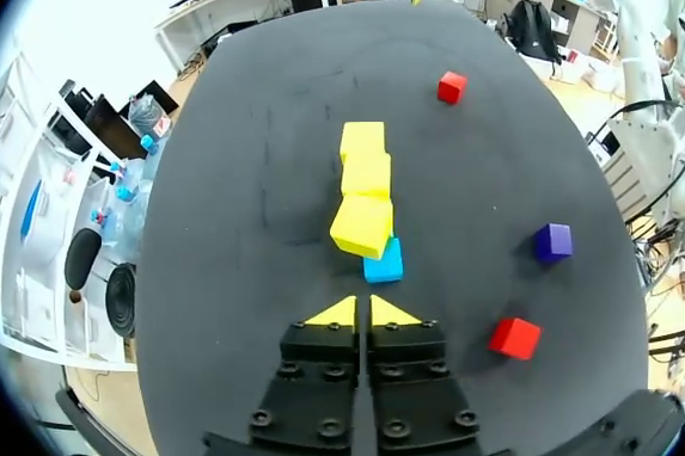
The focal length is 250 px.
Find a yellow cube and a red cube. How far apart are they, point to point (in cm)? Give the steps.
Yellow cube: pixel (362, 225), depth ~ 14.7 cm
Red cube: pixel (515, 336), depth ~ 15.4 cm
Gap across the image ~ 15.5 cm
Depth gap = 15.4 - 14.7 = 0.7 cm
Distance = sqrt(gap across the image**2 + depth gap**2) = sqrt(15.5**2 + 0.7**2) = 15.5 cm
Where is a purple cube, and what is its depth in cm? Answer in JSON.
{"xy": [554, 239], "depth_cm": 18.5}
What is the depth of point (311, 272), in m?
0.226
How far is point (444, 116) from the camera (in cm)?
30.0
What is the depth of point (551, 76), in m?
1.379
